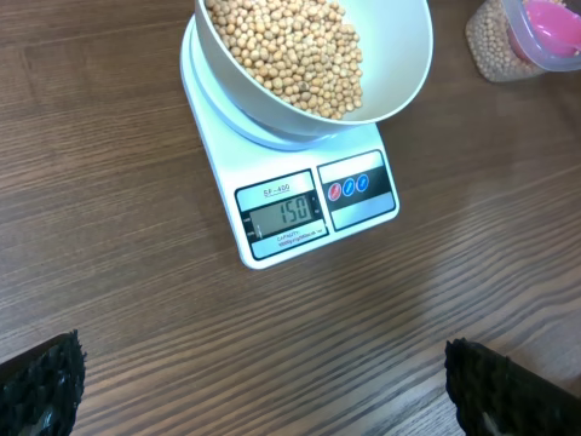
Prompt: how much do we shift the wrist sideways to center the fingers on the white bowl @ [392, 23]
I need it in cm.
Response: 8.9 centimeters right

Prompt: how much do we shift the wrist sideways to center the fingers on the scale @ [306, 187]
I need it in cm.
Response: 2.5 centimeters right

Prompt: how much do we shift the wrist sideways to center the fingers on the display @ [288, 212]
I need it in cm.
Response: 1.0 centimeters right

Prompt: Going 50 centimeters along the direction the fingers point: short of the scale @ [306, 187] still? (yes/no)
Response: no

Prompt: Forward distance along the tool axis, fingertips to the white bowl @ [392, 23], in cm?
Response: 26.2 centimeters

